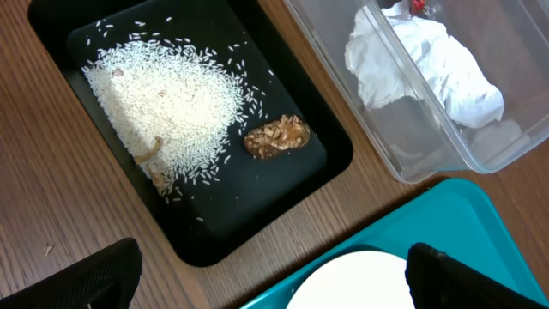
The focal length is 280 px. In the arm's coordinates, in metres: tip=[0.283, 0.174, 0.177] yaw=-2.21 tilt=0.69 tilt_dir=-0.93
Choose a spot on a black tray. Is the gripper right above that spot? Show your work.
Black tray: at (51, 25)
Spot straight below the gripper: (230, 227)
Error right in the image ≈ -0.172 m
Error up in the image ≈ 0.180 m
Image right, in the arm's axes = (cos(yaw), sin(yaw)) = (cos(-2.21), sin(-2.21)) = (-0.597, -0.803)
Image up, in the arm's axes = (-sin(yaw), cos(yaw)) = (0.803, -0.597)
Move = error right × image right + error up × image up = -0.172 × (-0.597, -0.803) + 0.180 × (0.803, -0.597) = (0.247, 0.031) m
Target = tip + move = (0.283, 0.174) + (0.247, 0.031) = (0.530, 0.205) m
Length of the move = √(0.247² + 0.031²) = 0.249 m
Lined up (within 0.02 m)? 0.249 ≥ 0.02, so no
